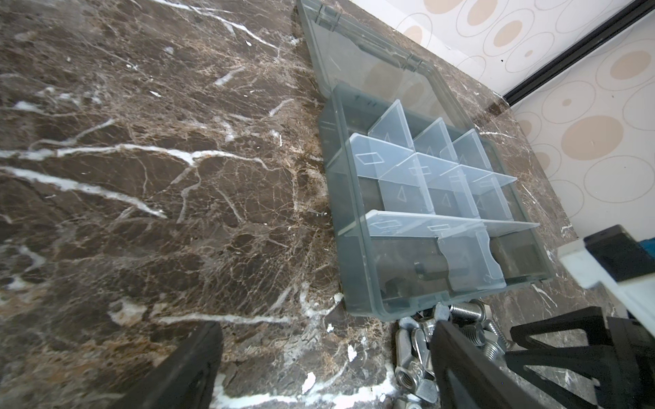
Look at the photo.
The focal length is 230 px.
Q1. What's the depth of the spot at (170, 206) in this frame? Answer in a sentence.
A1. The depth of the spot at (170, 206) is 158 mm.

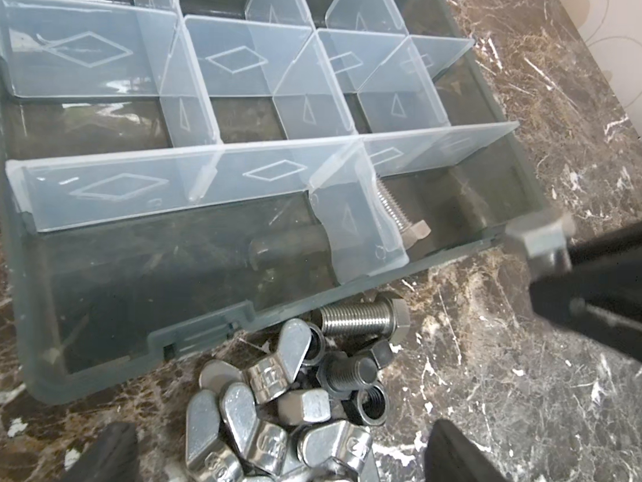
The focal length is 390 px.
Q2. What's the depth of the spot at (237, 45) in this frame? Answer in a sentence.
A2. The depth of the spot at (237, 45) is 191 mm.

